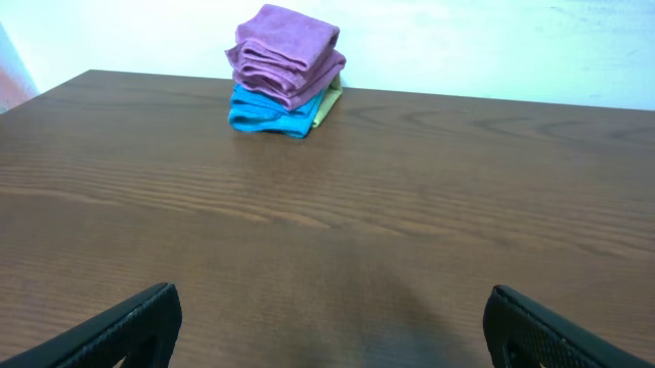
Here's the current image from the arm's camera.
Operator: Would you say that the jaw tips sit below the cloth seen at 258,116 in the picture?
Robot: Yes.
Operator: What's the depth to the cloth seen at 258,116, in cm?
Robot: Its depth is about 45.3 cm.
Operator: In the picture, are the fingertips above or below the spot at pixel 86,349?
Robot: The fingertips appear above the spot at pixel 86,349 in the picture.
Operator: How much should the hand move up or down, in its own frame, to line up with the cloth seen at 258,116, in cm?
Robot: Shift 4.3 cm down.
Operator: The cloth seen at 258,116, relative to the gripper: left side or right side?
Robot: Left!
